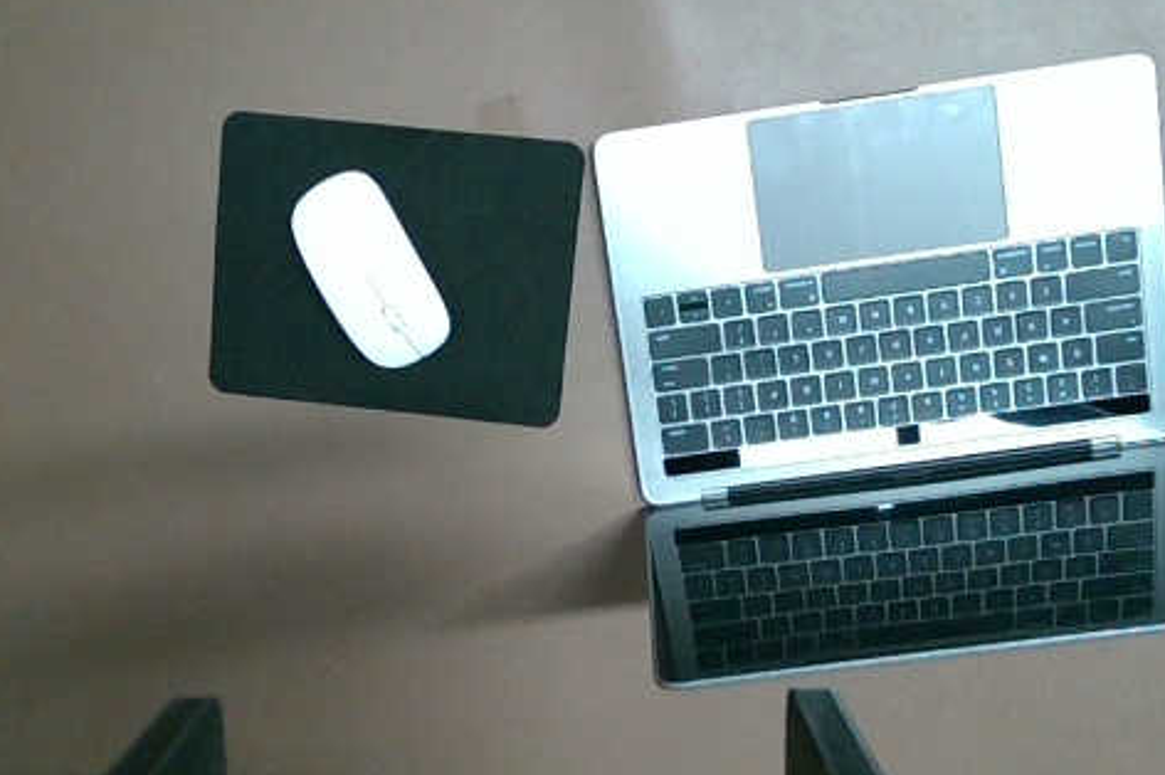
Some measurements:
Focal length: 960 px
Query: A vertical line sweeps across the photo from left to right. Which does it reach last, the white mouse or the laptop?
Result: The laptop.
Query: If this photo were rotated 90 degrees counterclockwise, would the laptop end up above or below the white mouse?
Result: Above.
